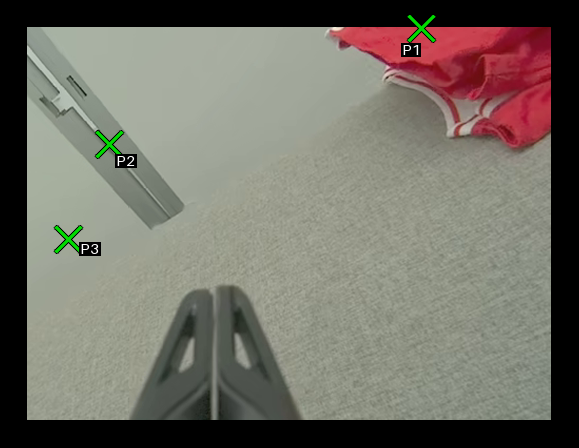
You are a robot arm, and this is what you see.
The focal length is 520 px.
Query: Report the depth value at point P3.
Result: 838 mm
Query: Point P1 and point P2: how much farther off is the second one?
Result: 445 mm
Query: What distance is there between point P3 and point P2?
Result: 190 mm
